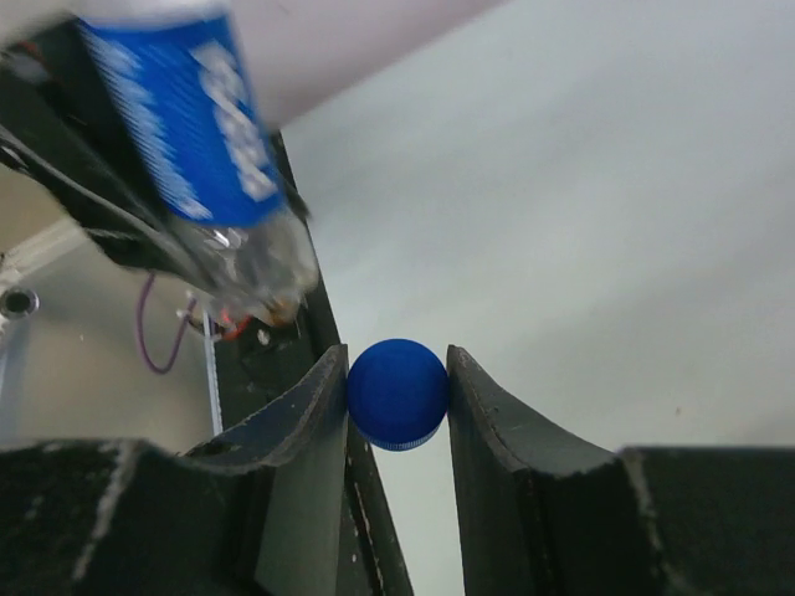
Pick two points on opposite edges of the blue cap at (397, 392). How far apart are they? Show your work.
Real size ≈ 3.1 cm
Opposite edges: (397, 339), (397, 450)
Size in pixels = 450 - 339 = 111 px
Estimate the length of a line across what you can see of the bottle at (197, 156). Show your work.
Real size ≈ 4.9 cm
Opposite edges: (151, 173), (264, 133)
Size in pixels = √((264 - 151)² + (173 - 133)²) = 120 px
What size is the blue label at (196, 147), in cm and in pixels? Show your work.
Real size ≈ 7.2 cm
Opposite edges: (157, 29), (223, 225)
Size in pixels = √((223 - 157)² + (225 - 29)²) = 207 px
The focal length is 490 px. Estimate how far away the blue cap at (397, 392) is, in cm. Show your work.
Depth = focal length × real size / size in pixels = 490 × 3.1 / 111 = 13.7 cm
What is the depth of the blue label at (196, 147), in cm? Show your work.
Depth = focal length × real size / size in pixels = 490 × 7.2 / 207 = 17.0 cm
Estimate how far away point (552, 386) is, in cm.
42.0
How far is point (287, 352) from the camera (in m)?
0.527
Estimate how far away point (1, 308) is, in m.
0.694
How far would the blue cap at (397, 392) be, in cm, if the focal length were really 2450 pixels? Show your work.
Depth = focal length × real size / size in pixels = 2450 × 3.1 / 111 = 68.4 cm
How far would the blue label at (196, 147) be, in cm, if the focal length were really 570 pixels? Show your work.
Depth = focal length × real size / size in pixels = 570 × 7.2 / 207 = 19.8 cm
